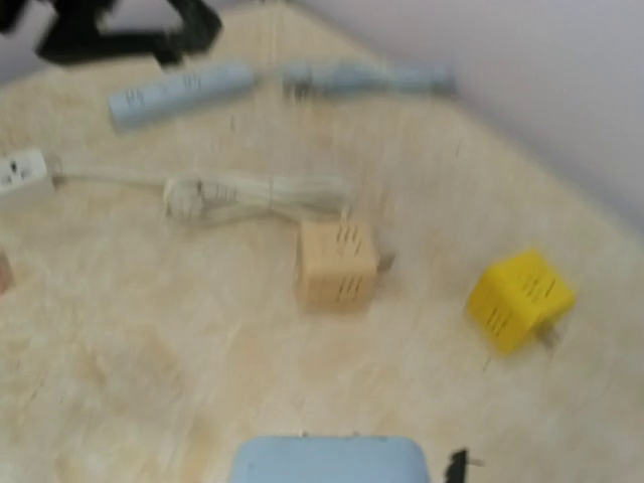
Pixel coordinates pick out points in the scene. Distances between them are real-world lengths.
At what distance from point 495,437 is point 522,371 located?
65mm

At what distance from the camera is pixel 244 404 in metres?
0.365

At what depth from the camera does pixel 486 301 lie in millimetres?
402

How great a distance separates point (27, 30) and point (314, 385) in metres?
0.596

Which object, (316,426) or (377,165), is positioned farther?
(377,165)

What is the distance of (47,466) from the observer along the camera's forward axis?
1.044 ft

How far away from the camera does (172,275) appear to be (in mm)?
432

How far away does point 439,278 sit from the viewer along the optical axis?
454 millimetres

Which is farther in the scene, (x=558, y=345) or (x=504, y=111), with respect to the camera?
(x=504, y=111)

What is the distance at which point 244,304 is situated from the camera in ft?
1.377

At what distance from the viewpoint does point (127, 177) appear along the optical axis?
0.500m

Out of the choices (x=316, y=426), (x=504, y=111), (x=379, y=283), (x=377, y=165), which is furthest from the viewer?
(x=504, y=111)

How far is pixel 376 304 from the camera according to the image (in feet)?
1.413

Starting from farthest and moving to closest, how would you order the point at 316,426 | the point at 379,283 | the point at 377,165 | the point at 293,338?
the point at 377,165, the point at 379,283, the point at 293,338, the point at 316,426

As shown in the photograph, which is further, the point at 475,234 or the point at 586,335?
the point at 475,234

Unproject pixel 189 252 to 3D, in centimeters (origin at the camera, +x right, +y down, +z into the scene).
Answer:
(-11.3, 0.9, 44.9)

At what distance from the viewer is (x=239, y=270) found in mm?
442

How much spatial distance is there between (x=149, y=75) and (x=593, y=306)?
576mm

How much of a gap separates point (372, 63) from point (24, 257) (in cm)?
50.1

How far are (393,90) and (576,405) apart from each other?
16.81 inches

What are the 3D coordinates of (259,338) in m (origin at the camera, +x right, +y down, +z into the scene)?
(-0.046, 0.076, 0.400)

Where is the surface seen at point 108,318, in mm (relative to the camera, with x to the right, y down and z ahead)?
(-170, 63, 399)

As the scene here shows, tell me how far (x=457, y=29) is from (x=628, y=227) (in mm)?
315
